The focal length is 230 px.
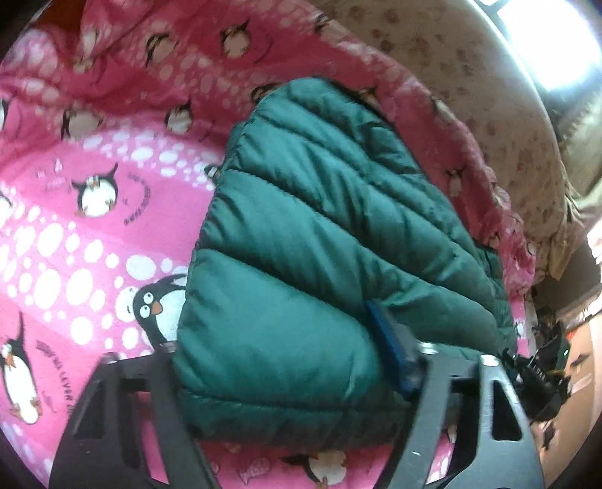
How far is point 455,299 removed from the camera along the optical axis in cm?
11.2

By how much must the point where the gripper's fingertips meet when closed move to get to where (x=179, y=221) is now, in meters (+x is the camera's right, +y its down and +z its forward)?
(-0.080, -0.052, 0.011)

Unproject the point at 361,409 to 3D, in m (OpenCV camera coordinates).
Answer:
(0.026, 0.067, 0.076)

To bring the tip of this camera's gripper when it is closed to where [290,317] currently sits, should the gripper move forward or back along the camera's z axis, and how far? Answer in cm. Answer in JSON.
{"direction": "back", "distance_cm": 4.9}

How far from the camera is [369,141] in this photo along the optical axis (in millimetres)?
152

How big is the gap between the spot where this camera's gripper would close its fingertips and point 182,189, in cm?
12.3

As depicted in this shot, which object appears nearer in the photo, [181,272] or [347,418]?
[347,418]

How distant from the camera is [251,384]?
0.066 metres

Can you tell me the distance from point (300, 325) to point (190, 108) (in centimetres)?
25.4

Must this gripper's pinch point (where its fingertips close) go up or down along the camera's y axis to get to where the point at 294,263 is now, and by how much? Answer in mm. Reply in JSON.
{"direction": "up", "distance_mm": 28}

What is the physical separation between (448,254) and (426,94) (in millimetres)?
241

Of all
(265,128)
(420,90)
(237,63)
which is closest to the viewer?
(265,128)

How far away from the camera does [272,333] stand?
0.249ft

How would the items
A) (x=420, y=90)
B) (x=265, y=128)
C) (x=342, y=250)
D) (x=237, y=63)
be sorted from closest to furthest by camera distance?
(x=342, y=250), (x=265, y=128), (x=237, y=63), (x=420, y=90)

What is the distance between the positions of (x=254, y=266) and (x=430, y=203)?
0.138 m

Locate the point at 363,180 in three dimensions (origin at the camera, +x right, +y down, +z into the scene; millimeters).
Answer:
(38, -38, 126)

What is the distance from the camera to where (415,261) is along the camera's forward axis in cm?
11.8

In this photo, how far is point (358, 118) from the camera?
0.487ft

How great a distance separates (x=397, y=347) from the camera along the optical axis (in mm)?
76

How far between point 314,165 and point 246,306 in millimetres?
74

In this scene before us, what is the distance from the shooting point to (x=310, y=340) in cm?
8.0

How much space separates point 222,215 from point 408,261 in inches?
3.80

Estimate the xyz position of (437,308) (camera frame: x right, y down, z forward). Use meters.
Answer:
(0.076, 0.034, 0.107)

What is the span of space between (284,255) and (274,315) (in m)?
0.023

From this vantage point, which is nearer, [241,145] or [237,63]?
[241,145]

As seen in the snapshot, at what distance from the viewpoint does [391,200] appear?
5.09 inches
